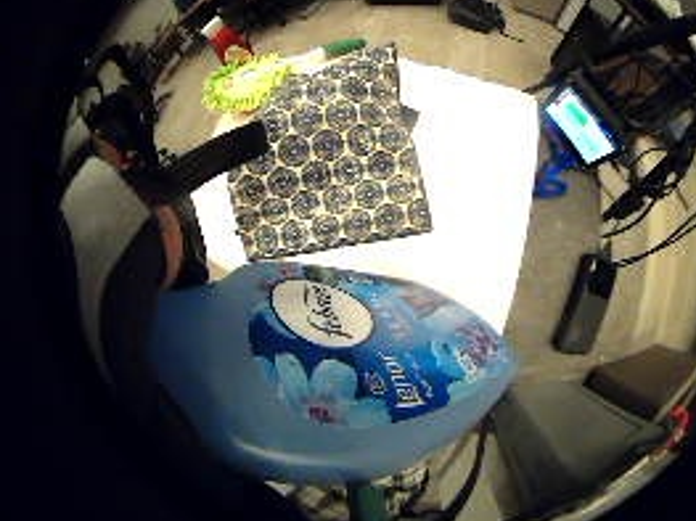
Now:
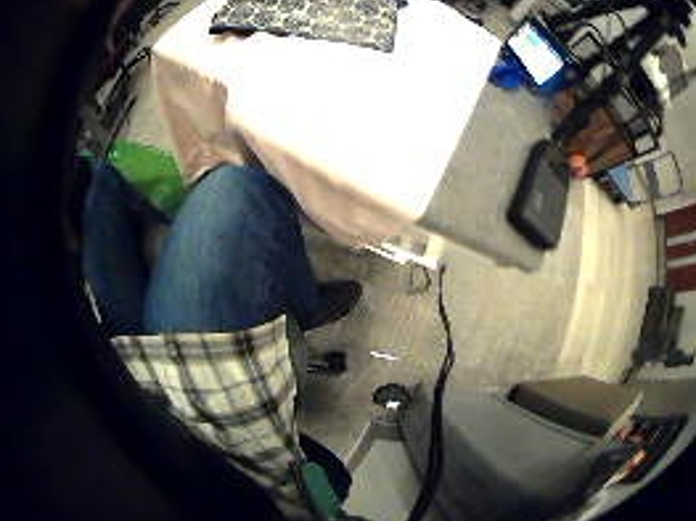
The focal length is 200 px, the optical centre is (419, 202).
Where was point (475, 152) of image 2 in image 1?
[526, 302]
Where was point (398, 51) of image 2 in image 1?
[436, 222]
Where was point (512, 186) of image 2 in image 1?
[558, 313]
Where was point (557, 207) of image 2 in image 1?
[594, 322]
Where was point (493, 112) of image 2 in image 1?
[542, 241]
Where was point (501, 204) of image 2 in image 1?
[548, 333]
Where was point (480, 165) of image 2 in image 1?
[531, 311]
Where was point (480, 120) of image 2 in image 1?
[529, 263]
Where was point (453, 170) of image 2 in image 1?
[509, 327]
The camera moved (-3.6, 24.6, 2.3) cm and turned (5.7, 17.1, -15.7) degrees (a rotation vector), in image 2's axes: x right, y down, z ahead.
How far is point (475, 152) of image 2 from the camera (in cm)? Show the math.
Same point in image 1: (526, 302)
Lens distortion: too large to triangulate
Depth by eye: about 22.4 cm
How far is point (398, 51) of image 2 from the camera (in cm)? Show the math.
Same point in image 1: (436, 222)
Lens distortion: too large to triangulate
Depth by eye: about 22.4 cm
